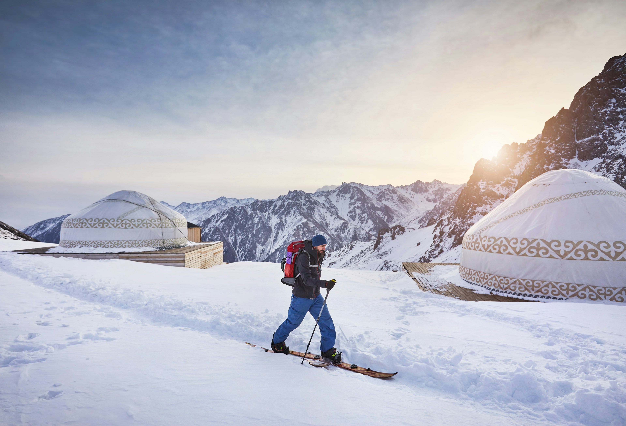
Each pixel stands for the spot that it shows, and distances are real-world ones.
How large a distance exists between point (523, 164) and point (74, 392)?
8034 cm

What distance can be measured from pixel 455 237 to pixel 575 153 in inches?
1104

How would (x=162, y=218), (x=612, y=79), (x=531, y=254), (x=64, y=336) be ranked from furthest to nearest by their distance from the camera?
(x=612, y=79) > (x=162, y=218) > (x=531, y=254) > (x=64, y=336)

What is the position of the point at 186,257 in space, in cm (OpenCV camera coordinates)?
(-572, 200, 1261)

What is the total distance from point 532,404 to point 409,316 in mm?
3074

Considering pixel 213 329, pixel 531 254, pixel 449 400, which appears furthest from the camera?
pixel 531 254

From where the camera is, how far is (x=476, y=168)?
69.2 meters

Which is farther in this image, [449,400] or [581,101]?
[581,101]

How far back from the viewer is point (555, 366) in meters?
3.36

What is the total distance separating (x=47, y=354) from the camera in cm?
303

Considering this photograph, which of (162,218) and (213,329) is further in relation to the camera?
(162,218)

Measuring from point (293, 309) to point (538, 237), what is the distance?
25.0 ft

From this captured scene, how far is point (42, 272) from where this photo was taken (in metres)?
8.00

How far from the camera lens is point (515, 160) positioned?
215ft

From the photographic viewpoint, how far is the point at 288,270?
371 cm

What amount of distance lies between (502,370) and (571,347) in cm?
154

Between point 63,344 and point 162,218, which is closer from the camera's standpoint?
point 63,344

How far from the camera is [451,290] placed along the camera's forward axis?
847 cm

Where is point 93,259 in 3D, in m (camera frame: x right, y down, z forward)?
(-8.91, 1.90, 11.27)

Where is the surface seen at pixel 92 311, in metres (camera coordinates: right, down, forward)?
(-3.87, 1.72, 4.87)

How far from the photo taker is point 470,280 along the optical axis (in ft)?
29.6

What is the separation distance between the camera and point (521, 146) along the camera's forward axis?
6762 centimetres

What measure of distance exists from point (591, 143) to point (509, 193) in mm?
15388
